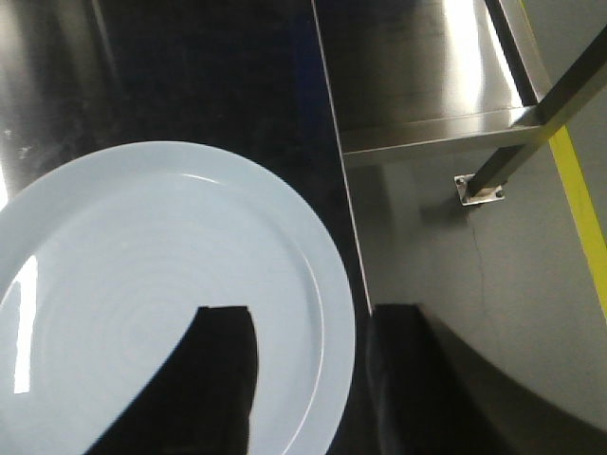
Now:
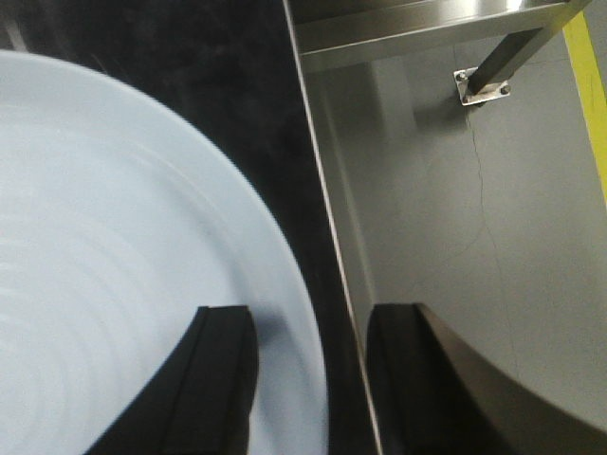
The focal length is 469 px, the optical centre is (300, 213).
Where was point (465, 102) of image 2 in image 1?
[464, 203]
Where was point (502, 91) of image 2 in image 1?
[497, 195]
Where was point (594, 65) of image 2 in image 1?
[580, 177]
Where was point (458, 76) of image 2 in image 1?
[458, 180]
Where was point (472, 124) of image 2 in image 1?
[472, 222]
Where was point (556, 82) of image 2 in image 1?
[546, 190]
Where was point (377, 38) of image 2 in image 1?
[388, 146]
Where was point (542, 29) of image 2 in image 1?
[527, 144]
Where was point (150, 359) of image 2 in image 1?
hidden
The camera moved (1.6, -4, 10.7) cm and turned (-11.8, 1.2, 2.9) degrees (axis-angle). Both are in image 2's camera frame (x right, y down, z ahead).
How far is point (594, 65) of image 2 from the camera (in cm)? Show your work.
Same point in image 1: (580, 177)
Lens distortion: small
Without the rotation = (580, 177) rotated by (11.8, -1.2, -2.9) degrees = (573, 63)
Disparity in x = 573 - 594 = -21 px
Pixels from centre = 573 - 300 = 273 px
Depth = (focal length × move right - pixels from centre × move ahead) / disparity = (469 × 1.6 - 273 × 10.7) / (-21) = (750.4 - 2921.1) / (-21) = -2170.7 / (-21) = 103.4 cm
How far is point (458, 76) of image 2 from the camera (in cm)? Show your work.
Same point in image 1: (458, 180)
Lens distortion: small
Without the rotation = (458, 180) rotated by (11.8, -1.2, -2.9) degrees = (449, 73)
Disparity in x = 449 - 458 = -9 px, too small to triangulate
Estimated depth ≈ 95.1 cm
